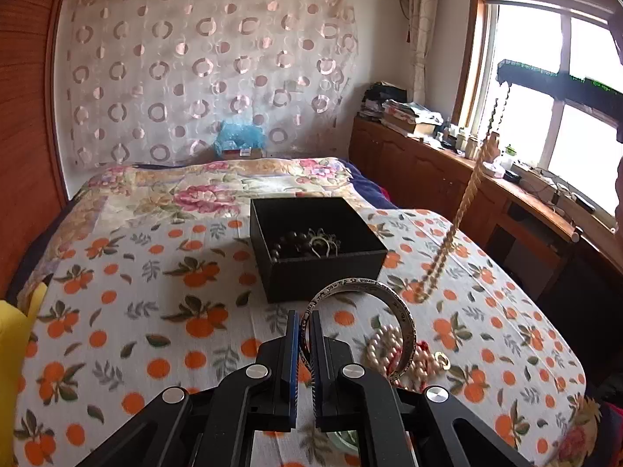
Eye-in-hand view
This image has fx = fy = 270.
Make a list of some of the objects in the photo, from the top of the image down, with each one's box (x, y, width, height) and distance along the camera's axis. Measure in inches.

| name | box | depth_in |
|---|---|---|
| cardboard box | [383, 112, 54, 25] | 63.0 |
| wooden cabinet | [349, 118, 156, 129] | 64.6 |
| blue plastic bag | [214, 121, 51, 34] | 73.0 |
| cardboard box | [220, 148, 43, 12] | 71.1 |
| floral blanket | [17, 158, 354, 153] | 38.6 |
| black box | [250, 197, 138, 106] | 10.5 |
| pearl bead bracelet | [366, 325, 84, 67] | 9.3 |

